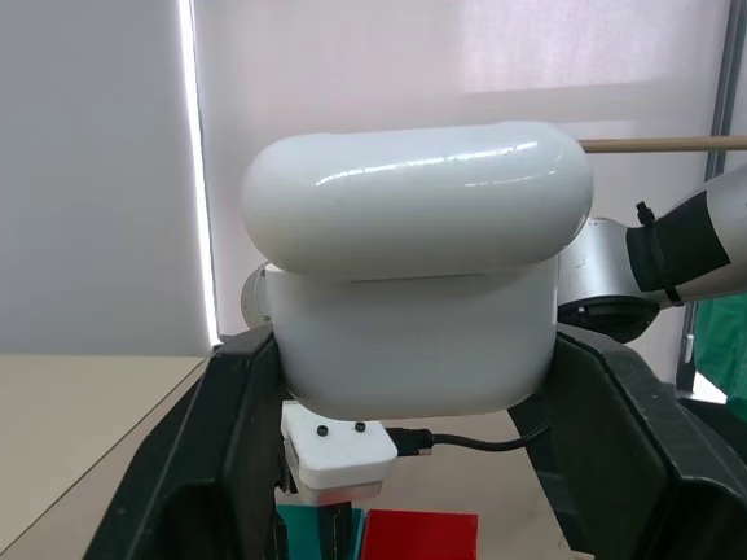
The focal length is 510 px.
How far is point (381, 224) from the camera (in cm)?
7.0
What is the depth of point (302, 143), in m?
0.074
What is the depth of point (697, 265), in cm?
28.2
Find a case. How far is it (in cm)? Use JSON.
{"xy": [414, 324], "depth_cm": 8.6}
